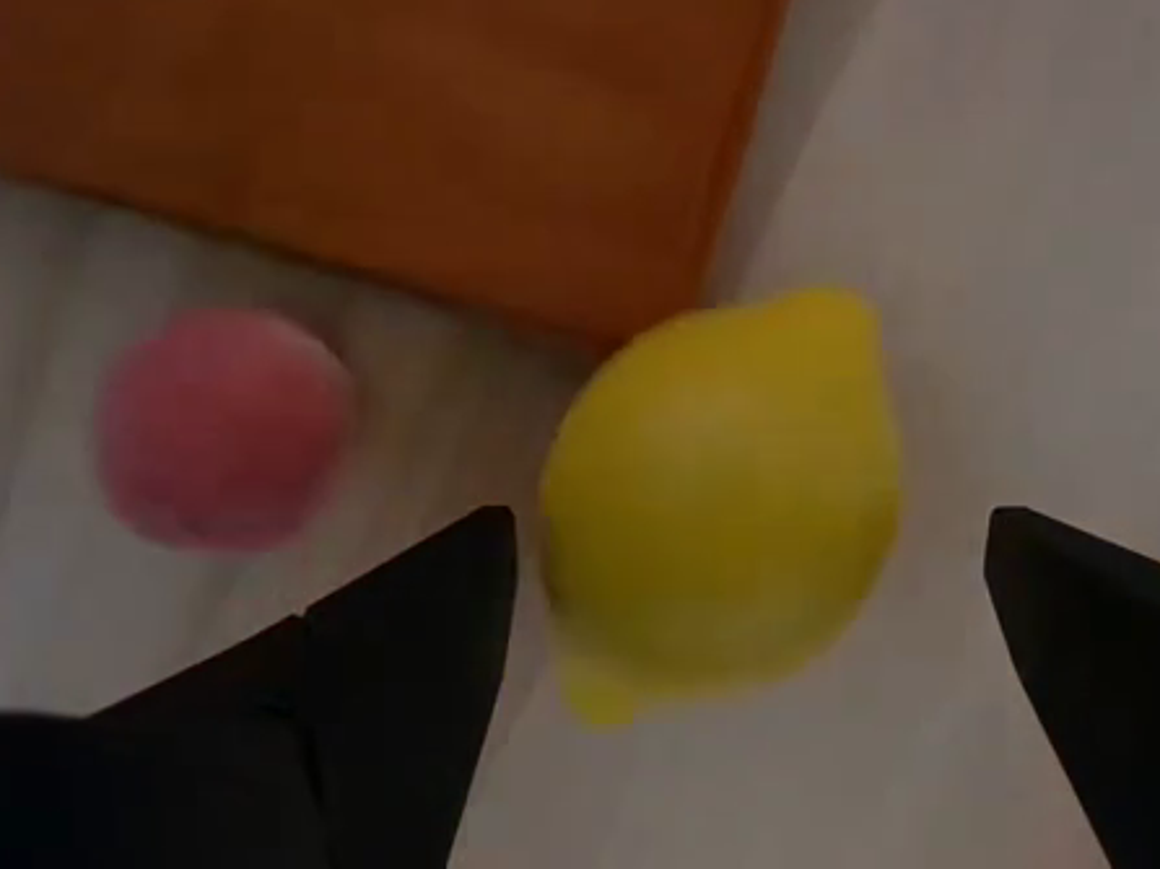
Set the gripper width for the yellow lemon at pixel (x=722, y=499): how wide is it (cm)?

4 centimetres

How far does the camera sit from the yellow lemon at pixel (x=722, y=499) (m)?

0.09 metres

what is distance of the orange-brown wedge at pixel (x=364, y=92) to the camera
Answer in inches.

4 inches

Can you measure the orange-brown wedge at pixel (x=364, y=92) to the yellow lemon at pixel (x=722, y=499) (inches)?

3 inches

